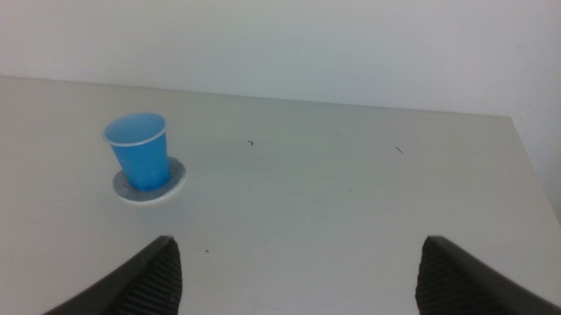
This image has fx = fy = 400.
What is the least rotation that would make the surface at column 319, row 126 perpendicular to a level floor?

90 degrees

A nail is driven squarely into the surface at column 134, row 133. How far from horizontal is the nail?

65 degrees

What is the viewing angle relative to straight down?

54 degrees

